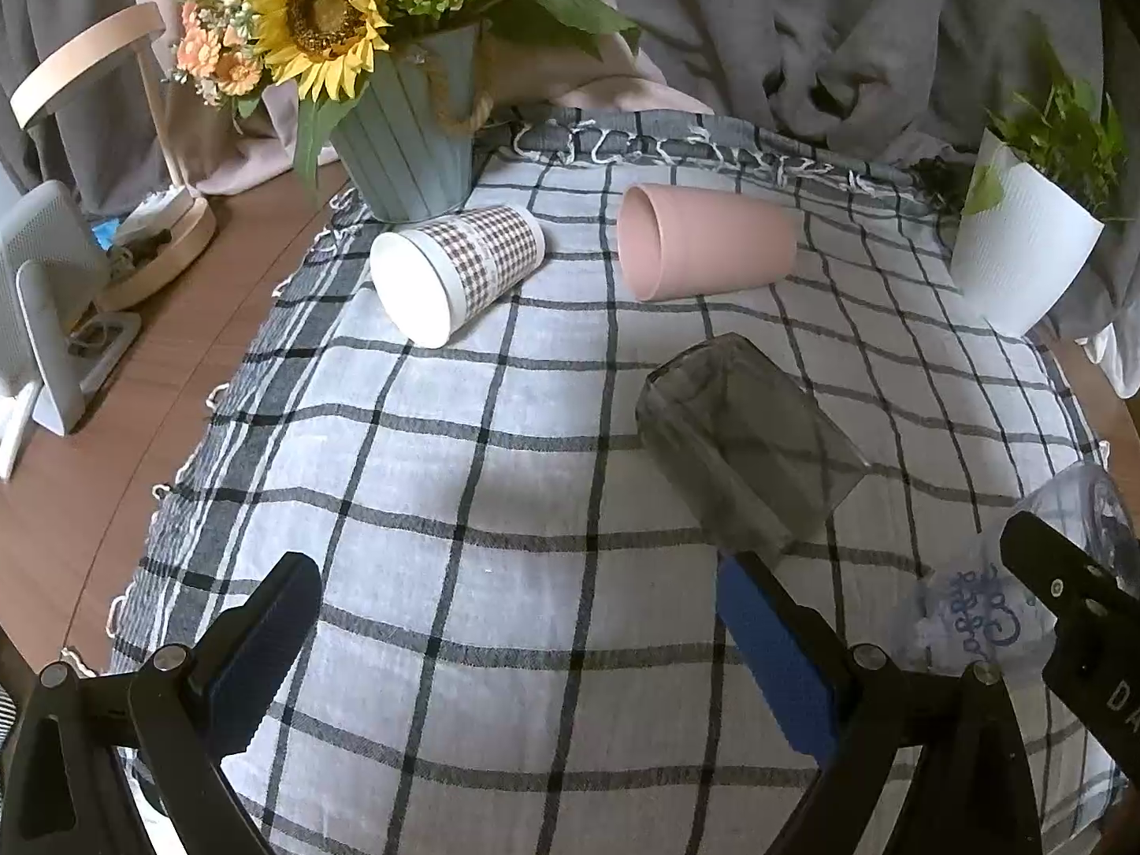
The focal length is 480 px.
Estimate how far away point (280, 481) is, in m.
0.240
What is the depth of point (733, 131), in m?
0.390
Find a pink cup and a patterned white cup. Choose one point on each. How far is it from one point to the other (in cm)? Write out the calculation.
Pink cup: at (683, 240), depth ≈ 24.7 cm
Patterned white cup: at (438, 273), depth ≈ 24.3 cm
Difference in the image plane ≈ 13.6 cm
Depth difference = 24.7 − 24.3 = 0.4 cm
Distance = √(difference in the image plane² + depth difference²) = √(13.6² + 0.4²) = 13.6 cm
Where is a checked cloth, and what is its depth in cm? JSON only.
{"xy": [521, 706], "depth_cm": 17.0}
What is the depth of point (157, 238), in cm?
38.7
